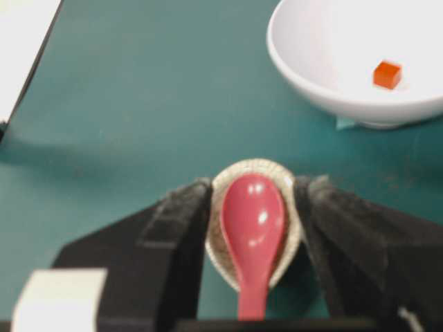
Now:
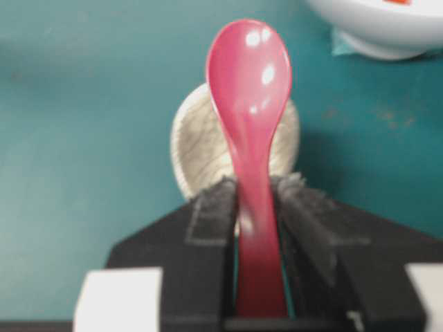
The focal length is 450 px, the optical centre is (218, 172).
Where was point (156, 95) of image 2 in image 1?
[187, 182]
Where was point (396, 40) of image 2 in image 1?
[379, 119]
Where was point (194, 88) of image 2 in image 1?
[219, 172]
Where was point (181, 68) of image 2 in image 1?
[207, 155]
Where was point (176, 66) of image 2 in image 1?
[203, 154]
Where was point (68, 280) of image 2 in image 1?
out of view
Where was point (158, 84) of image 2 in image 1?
[189, 172]
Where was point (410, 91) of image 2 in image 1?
[408, 154]
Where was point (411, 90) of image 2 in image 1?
[409, 153]
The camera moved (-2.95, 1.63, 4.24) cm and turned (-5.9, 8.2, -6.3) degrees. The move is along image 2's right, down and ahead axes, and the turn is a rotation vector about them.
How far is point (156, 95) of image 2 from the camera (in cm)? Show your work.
Match in image 1: (187, 182)
Lens distortion: small
Without the rotation = (187, 182) rotated by (5.9, -8.2, 6.3) degrees = (123, 128)
Shift in x = 123 - 156 = -33 px
Pixels from centre = 123 - 218 = -95 px
Depth = (focal length * move right - pixels from centre * move ahead) / shift = (450 * (-2.95) - (-95) * 4.24) / (-33) = (-1327.5 - (-402.8)) / (-33) = -924.7 / (-33) = 28.0 cm
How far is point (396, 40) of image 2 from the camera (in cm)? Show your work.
Match in image 1: (379, 119)
Lens distortion: small
Without the rotation = (379, 119) rotated by (5.9, -8.2, 6.3) degrees = (319, 89)
Shift in x = 319 - 396 = -77 px
Pixels from centre = 319 - 218 = 101 px
Depth = (focal length * move right - pixels from centre * move ahead) / shift = (450 * (-2.95) - 101 * 4.24) / (-77) = (-1327.5 - 428.24) / (-77) = -1755.74 / (-77) = 22.8 cm
